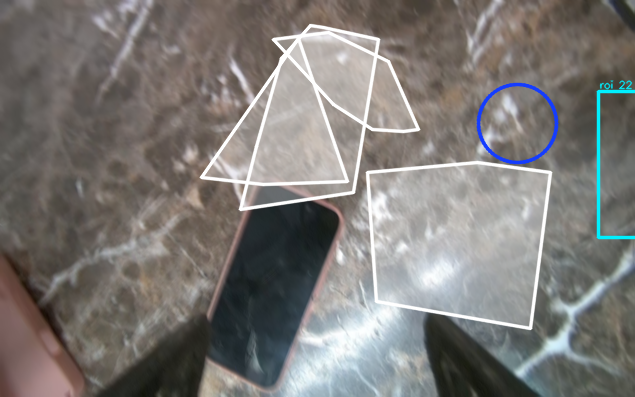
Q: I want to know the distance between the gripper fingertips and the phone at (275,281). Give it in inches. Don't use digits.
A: three inches
